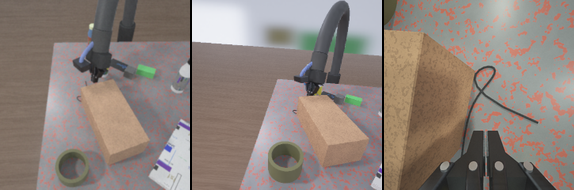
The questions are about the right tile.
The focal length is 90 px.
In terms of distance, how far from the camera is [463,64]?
9.9 cm

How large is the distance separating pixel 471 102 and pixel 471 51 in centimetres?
7.8

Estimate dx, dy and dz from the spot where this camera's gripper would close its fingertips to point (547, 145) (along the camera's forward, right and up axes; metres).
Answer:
(0.029, 0.081, -0.024)

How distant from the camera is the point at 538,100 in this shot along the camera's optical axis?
0.363 ft

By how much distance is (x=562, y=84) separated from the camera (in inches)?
4.06

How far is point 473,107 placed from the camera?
0.14 meters

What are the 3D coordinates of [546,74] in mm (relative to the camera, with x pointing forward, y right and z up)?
(108, 84, 26)

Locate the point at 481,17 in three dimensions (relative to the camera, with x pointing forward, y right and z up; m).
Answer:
(0.130, 0.003, 0.114)

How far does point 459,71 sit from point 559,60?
0.392 ft

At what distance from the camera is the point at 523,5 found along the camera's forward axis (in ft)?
0.37

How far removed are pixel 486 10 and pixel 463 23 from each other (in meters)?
0.04

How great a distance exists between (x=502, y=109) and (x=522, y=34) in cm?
10.4

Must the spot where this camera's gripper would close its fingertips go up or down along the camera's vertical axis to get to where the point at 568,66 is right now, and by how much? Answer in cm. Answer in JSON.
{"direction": "up", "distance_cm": 7.5}

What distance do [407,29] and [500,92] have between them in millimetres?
206

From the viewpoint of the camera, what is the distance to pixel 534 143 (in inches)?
4.44

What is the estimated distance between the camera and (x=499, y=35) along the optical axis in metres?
0.12

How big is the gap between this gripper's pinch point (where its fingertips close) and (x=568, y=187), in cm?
12.8

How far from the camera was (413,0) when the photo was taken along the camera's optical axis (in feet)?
0.54

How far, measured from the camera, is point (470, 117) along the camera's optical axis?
13.8 cm

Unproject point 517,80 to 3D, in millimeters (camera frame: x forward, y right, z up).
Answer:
(117, 52, 20)

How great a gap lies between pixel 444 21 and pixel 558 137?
236 mm
